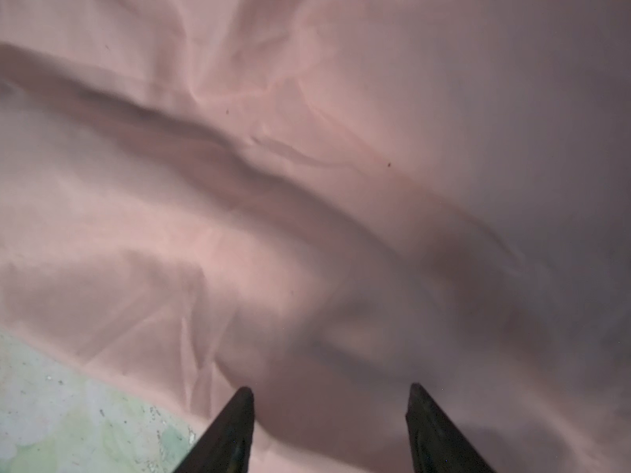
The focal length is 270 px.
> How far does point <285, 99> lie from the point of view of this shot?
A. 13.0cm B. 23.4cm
A
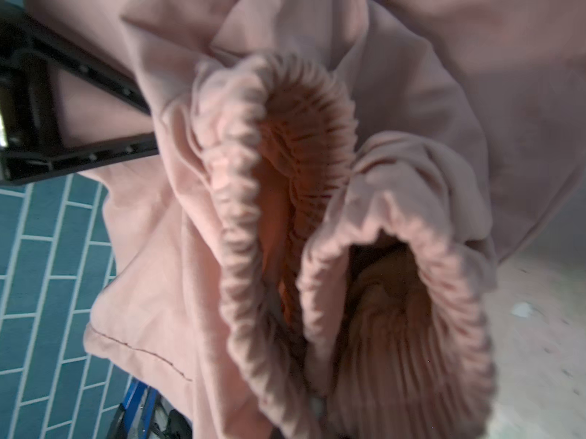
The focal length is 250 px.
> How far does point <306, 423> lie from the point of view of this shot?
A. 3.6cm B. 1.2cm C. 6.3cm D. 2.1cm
C
